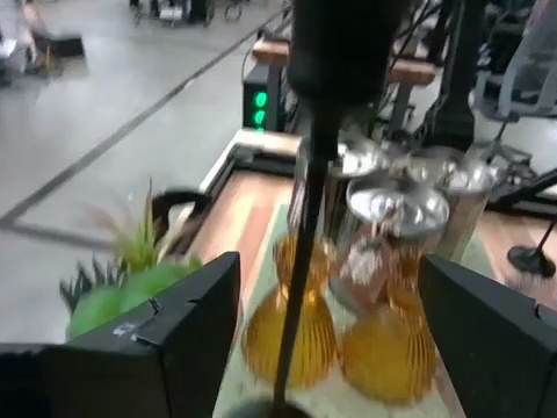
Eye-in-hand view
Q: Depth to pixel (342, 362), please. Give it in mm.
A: About 255 millimeters from the camera.
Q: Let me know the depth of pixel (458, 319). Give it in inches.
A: The depth is 3.3 inches.
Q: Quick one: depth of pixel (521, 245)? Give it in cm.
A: Estimated at 60.2 centimeters.
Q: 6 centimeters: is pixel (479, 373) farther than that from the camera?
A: Yes
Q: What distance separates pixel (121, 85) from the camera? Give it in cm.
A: Approximately 352.0 centimeters.
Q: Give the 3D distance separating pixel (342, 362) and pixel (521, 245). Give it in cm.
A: About 50.2 centimeters, straight-line.
